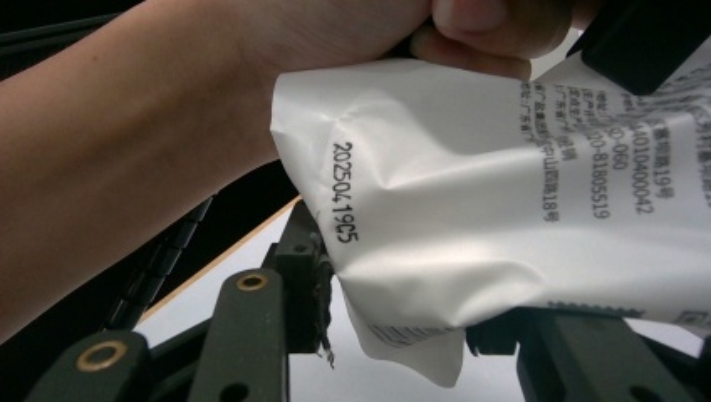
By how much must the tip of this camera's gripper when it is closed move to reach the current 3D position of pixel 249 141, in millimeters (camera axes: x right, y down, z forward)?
(-48, -30, 22)

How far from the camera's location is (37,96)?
11.1 cm

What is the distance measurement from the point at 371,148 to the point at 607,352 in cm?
5.4

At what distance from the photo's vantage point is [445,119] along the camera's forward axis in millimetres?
77

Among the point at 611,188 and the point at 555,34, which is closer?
the point at 611,188

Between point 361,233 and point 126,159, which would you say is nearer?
point 361,233

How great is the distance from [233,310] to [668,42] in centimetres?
11.6

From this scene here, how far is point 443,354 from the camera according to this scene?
83 mm

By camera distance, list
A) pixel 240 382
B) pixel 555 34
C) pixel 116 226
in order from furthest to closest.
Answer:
pixel 116 226 > pixel 555 34 > pixel 240 382

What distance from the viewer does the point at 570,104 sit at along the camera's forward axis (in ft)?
0.266

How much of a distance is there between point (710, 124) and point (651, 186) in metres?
0.027

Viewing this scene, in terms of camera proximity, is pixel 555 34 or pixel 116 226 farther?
pixel 116 226

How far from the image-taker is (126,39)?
11.1cm

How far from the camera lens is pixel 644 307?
0.209 feet

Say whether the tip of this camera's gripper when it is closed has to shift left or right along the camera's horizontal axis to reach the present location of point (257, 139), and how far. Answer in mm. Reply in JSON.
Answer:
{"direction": "left", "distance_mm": 45}

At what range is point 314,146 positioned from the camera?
7.9 centimetres

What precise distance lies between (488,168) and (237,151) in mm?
96

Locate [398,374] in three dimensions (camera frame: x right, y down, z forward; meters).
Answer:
(0.027, 0.105, 0.221)

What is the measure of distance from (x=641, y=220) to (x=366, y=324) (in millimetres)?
57

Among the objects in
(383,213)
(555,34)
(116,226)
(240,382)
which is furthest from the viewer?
(116,226)

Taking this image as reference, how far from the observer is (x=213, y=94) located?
0.119 metres

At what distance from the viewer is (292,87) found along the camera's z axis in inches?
3.31

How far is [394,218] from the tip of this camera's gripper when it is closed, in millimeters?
39

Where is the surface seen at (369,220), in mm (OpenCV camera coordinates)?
(3, 4, 74)

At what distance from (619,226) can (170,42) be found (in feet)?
0.415

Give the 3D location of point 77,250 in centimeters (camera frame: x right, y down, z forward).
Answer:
(-9.8, 1.7, 12.8)

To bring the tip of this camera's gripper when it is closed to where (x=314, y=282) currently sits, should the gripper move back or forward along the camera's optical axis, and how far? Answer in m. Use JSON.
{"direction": "back", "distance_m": 0.033}
